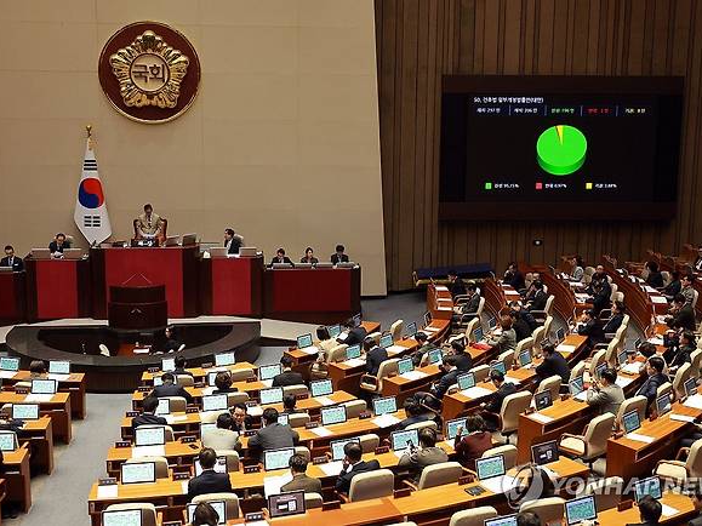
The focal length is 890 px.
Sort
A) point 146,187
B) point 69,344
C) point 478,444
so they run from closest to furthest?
1. point 478,444
2. point 69,344
3. point 146,187

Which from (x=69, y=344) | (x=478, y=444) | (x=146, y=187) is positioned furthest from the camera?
(x=146, y=187)

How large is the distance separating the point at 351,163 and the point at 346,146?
15.1 inches

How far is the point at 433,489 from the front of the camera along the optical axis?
307 inches

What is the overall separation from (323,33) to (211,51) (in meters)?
2.39

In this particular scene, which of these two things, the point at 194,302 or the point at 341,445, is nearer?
the point at 341,445

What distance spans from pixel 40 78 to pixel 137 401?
32.0ft

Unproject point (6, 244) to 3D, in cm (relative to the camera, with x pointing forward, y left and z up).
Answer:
(1890, 728, 40)

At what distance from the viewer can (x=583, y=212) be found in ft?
67.2

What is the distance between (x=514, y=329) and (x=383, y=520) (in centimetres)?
732

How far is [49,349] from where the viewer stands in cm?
1452

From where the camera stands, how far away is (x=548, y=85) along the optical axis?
2011 centimetres

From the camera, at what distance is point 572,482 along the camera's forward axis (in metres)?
8.14

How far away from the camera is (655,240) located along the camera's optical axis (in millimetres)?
21495

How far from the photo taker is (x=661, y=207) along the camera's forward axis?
20.7 metres

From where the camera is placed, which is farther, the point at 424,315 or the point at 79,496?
the point at 424,315

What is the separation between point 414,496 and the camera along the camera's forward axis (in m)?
7.62

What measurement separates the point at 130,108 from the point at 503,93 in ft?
26.8

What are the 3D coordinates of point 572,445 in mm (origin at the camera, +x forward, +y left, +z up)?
(9662, -2401, -1974)

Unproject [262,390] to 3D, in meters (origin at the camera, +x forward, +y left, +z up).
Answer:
(10.95, 1.08, -1.57)

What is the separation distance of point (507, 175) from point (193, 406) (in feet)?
36.5

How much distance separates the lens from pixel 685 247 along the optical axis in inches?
822

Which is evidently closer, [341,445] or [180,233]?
[341,445]
